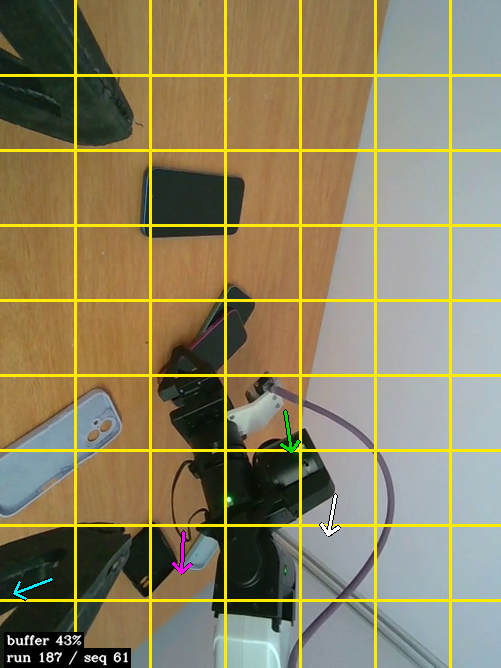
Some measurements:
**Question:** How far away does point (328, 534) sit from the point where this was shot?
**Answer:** 93.4 cm.

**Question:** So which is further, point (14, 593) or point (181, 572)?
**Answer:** Point (181, 572).

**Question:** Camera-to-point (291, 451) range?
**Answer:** 39.9 cm.

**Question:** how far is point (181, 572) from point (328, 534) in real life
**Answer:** 35.6 cm.

